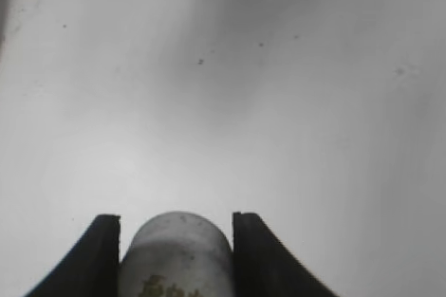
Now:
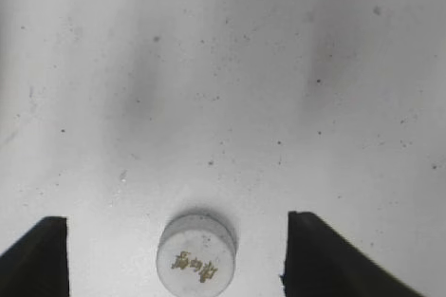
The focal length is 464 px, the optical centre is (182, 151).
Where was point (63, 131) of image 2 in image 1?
[63, 27]
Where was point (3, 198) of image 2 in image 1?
[5, 85]
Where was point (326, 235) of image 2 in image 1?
on the gripper
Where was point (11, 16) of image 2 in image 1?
out of view
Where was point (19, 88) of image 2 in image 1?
out of view
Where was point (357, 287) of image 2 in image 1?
on the gripper
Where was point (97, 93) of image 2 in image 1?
out of view
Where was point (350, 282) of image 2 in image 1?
on the gripper
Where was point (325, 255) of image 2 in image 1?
on the gripper
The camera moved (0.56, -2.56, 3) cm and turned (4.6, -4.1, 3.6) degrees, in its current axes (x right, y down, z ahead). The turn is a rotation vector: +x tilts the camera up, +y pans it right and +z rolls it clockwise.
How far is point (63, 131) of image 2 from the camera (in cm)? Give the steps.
Same point in image 1: (63, 27)
Lens distortion: small
With the camera's turn undone = (63, 27) rotated by (-4.6, 4.1, -3.6) degrees = (93, 74)
Parallax in y = 74 − 131 = -57 px
Pixels from centre = 74 − 151 = -77 px
Depth = (focal length × move down − pixels from centre × move ahead) / parallax = (464 × (-2.56) − (-77) × 3) / (-57) = (-1187.84 − (-231)) / (-57) = -956.84 / (-57) = 16.8 cm
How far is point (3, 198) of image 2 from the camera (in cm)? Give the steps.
Same point in image 1: (5, 85)
Lens distortion: small
With the camera's turn undone = (5, 85) rotated by (-4.6, 4.1, -3.6) degrees = (41, 134)
Parallax in y = 134 − 198 = -64 px
Pixels from centre = 134 − 151 = -17 px
Depth = (focal length × move down − pixels from centre × move ahead) / parallax = (464 × (-2.56) − (-17) × 3) / (-64) = (-1187.84 − (-51)) / (-64) = -1136.84 / (-64) = 17.8 cm
